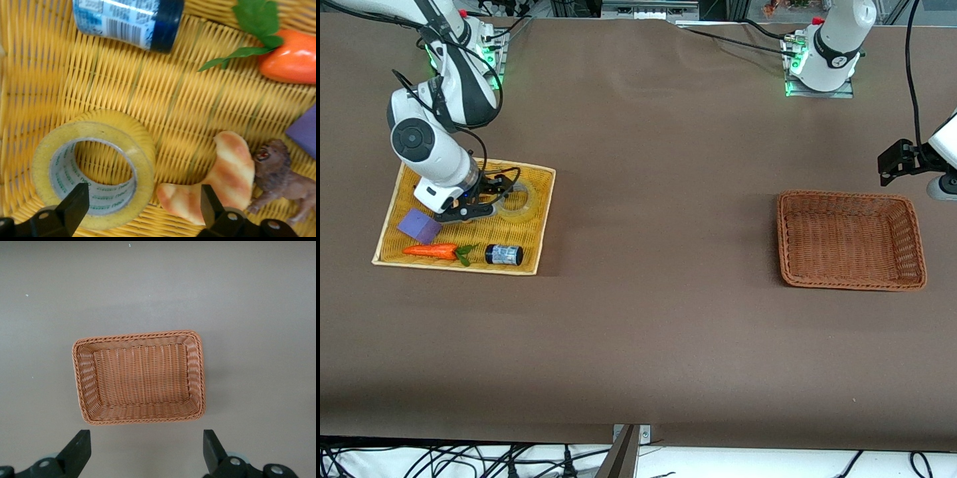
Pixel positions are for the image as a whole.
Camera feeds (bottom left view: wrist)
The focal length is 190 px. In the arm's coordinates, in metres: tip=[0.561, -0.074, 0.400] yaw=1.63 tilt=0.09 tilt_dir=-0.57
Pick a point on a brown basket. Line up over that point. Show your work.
Brown basket: at (138, 377)
Where the gripper would land: (163, 360)
Error right in the picture ≈ -0.075 m
Error up in the picture ≈ -0.047 m
Picture right, in the arm's axes = (cos(yaw), sin(yaw)) = (cos(1.63), sin(1.63)) = (-0.059, 0.998)
Picture up, in the arm's axes = (-sin(yaw), cos(yaw)) = (-0.998, -0.059)
Move = error right × picture right + error up × picture up = -0.075 × (-0.059, 0.998) + (-0.047) × (-0.998, -0.059) = (0.051, -0.072) m
New position = tip + move = (0.561, -0.074) + (0.051, -0.072) = (0.612, -0.146) m
Length of the move = √(0.051² + (-0.072)²) = 0.088 m
Already lined up (within 0.02 m)? 0.088 ≥ 0.02, so no
